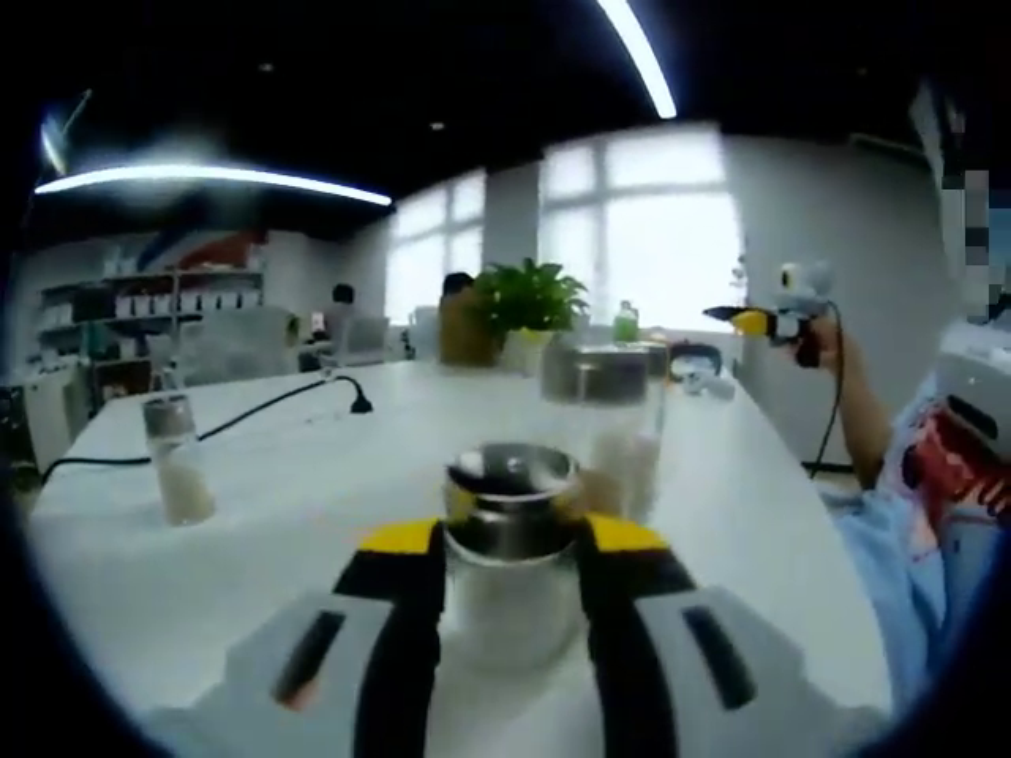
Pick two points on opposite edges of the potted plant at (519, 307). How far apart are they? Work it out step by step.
Real span ≈ 30.9 cm
Opposite edges: (495, 338), (556, 263)
Span in the image = √((556 - 495)² + (338 - 263)²) = 97 px
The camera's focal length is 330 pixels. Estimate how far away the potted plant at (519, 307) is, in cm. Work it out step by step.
Distance from the camera = focal length · real span / span in the image = 330 · 30.9 / 97 = 105.1 cm
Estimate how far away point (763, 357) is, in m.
1.838
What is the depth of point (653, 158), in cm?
211.1
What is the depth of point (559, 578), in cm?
8.8
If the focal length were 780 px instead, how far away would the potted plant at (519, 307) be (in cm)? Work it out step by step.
Distance from the camera = focal length · real span / span in the image = 780 · 30.9 / 97 = 248.5 cm
